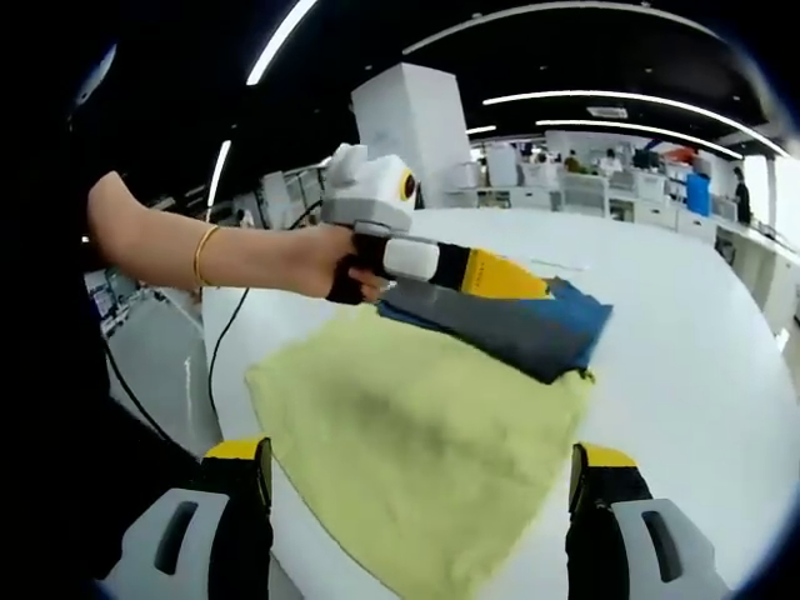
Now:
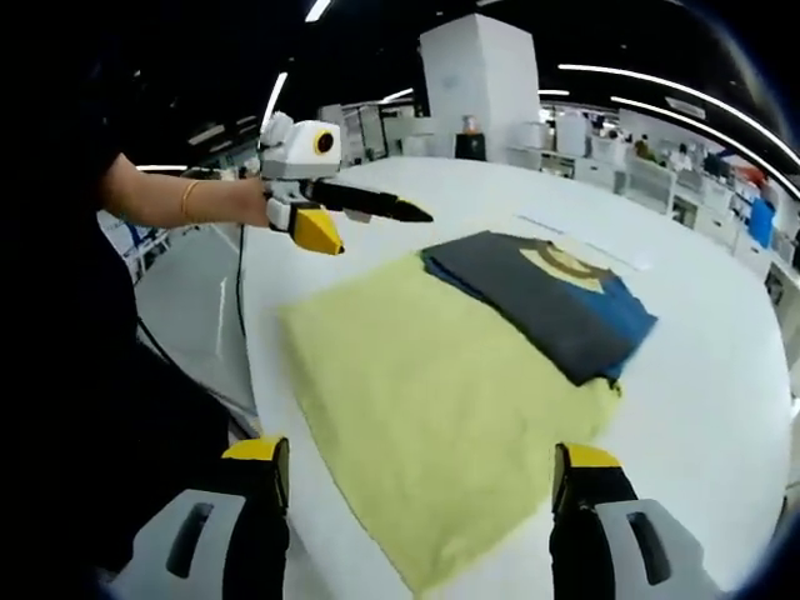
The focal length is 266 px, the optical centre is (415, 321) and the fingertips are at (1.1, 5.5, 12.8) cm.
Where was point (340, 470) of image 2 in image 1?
[326, 513]
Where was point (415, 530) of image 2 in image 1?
[416, 556]
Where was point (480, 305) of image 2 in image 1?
[436, 334]
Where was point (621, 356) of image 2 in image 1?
[583, 348]
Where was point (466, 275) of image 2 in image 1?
[419, 310]
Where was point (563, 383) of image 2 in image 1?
[532, 384]
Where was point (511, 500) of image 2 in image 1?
[511, 506]
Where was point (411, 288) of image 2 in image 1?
[369, 330]
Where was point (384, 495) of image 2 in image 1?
[375, 528]
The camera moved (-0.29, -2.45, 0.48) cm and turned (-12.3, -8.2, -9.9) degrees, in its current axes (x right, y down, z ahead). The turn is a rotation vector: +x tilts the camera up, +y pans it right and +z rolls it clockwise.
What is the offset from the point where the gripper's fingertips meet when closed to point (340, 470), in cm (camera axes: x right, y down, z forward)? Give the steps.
Match in image 1: (326, 513)
Lens distortion: too large to triangulate
Estimated depth ≈ 17.6 cm
Right of the camera ≈ -5.8 cm
Down from the camera ≈ 11.5 cm
From the fingertips = (right, down, depth) - fingertips = (-5.8, 11.5, 17.6) - (1.1, 5.5, 12.8) = (-6.9, 6.0, 4.8) cm
Between the fingers? no
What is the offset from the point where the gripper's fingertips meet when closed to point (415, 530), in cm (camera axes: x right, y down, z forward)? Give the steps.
Match in image 1: (416, 556)
Lens distortion: too large to triangulate
Estimated depth ≈ 13.7 cm
Right of the camera ≈ 0.0 cm
Down from the camera ≈ 14.0 cm
From the fingertips = (right, down, depth) - fingertips = (0.0, 14.0, 13.7) - (1.1, 5.5, 12.8) = (-1.1, 8.5, 0.9) cm
Between the fingers? no
